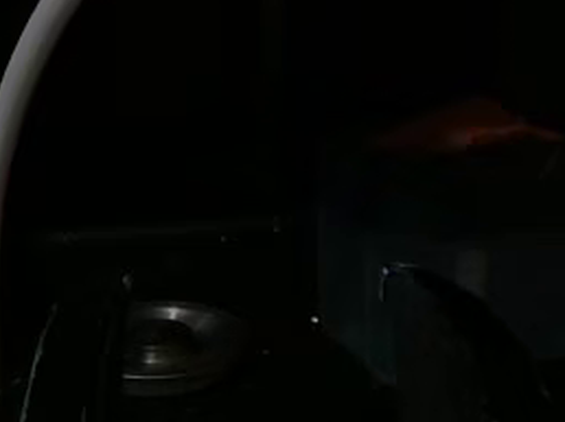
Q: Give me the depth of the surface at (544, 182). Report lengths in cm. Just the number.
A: 38.6
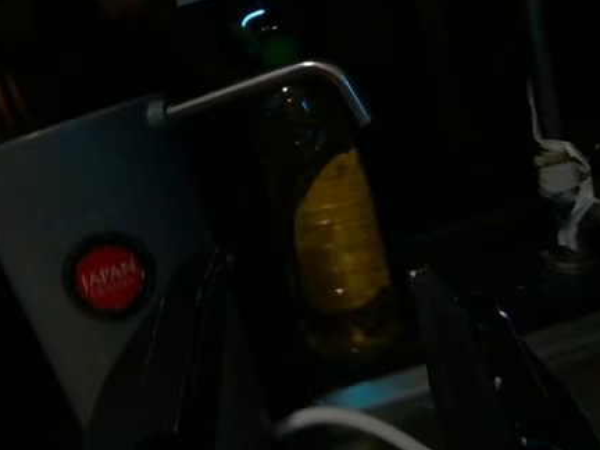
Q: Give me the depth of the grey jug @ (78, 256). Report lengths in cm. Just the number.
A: 30.3
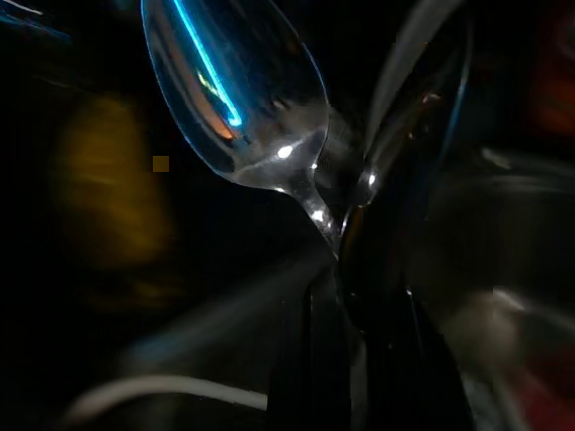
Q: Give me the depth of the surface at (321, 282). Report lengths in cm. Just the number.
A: 8.3
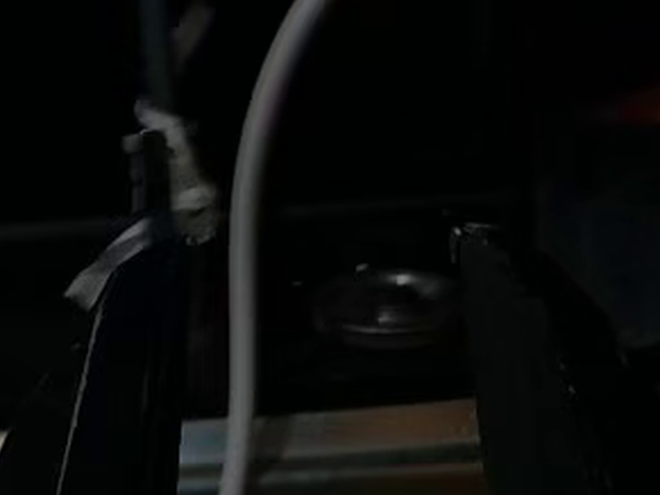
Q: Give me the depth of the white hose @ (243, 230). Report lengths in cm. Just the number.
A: 38.5
